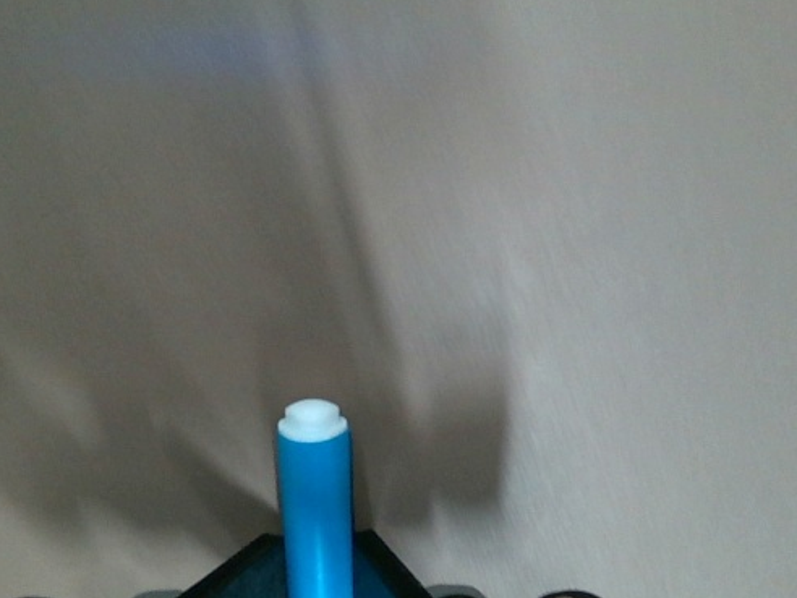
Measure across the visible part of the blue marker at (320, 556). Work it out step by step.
Real span: about 1.4 cm
Edges: (285, 557), (351, 556)
Span in pixels = sqrt((351 - 285)^2 + (557 - 556)^2) = 66 px
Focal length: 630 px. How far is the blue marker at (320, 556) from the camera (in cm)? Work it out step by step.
Distance = focal length * real span / span in pixels = 630 * 1.4 / 66 = 13.4 cm
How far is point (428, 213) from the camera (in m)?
0.127
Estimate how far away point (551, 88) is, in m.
0.121
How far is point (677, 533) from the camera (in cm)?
14.7
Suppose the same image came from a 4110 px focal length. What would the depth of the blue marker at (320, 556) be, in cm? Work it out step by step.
Distance = focal length * real span / span in pixels = 4110 * 1.4 / 66 = 87.2 cm
